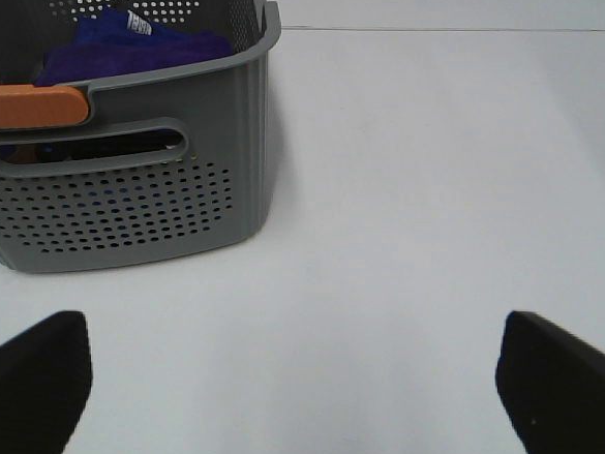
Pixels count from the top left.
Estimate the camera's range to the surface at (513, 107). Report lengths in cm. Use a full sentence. The camera sees the surface at (513, 107) at a depth of 58.0 cm.
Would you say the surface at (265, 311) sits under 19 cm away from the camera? no
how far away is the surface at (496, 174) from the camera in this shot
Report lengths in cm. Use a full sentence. Seen from the camera, the surface at (496, 174) lies at a depth of 51.3 cm.
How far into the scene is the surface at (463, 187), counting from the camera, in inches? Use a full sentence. Looking through the camera, the surface at (463, 187) is about 19.7 in away.
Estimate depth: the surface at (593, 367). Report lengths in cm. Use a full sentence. The estimated depth of the surface at (593, 367) from the camera is 9.3 cm.
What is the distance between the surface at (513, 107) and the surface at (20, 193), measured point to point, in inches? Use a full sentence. Measured in 3D, the distance from the surface at (513, 107) to the surface at (20, 193) is 19.8 in.
